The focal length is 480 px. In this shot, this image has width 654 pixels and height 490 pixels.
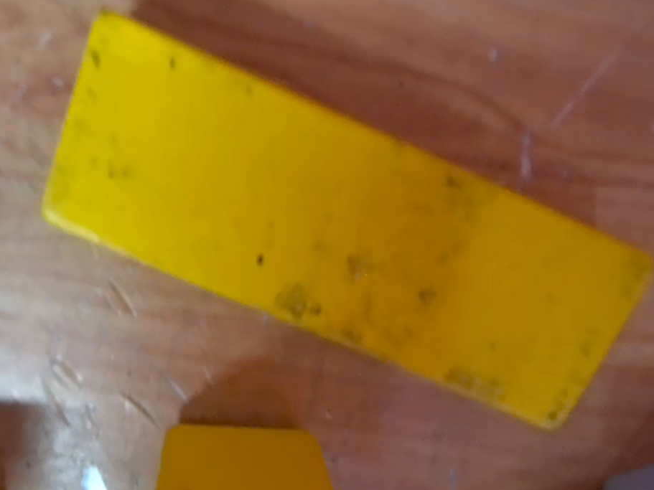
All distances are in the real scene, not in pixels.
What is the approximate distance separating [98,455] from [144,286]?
35mm

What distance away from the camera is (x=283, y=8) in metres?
0.083

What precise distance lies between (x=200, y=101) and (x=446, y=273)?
4.4 cm

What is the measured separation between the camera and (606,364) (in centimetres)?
10.6

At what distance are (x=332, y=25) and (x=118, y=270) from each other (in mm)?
53

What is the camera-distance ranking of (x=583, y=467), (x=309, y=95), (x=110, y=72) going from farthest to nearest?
(x=583, y=467)
(x=309, y=95)
(x=110, y=72)

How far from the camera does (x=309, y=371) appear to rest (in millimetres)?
94

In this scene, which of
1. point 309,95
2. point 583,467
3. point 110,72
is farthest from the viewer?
point 583,467

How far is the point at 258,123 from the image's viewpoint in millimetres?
71

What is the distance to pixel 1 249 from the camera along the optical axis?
7.8cm

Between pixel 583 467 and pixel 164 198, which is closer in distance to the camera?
pixel 164 198

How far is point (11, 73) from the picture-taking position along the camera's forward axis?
0.074 meters

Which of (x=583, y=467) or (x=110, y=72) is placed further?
(x=583, y=467)

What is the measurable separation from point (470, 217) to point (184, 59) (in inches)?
1.84

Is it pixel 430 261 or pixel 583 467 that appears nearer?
pixel 430 261

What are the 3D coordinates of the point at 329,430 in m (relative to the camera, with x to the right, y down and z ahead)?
(0.000, 0.035, 0.097)

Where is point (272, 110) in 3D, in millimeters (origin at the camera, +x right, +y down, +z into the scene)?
(-8, -18, 71)

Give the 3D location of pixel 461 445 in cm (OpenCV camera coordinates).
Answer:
(2.6, 3.8, 10.3)

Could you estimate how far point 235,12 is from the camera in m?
0.082

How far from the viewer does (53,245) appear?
0.262ft

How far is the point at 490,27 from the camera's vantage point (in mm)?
91
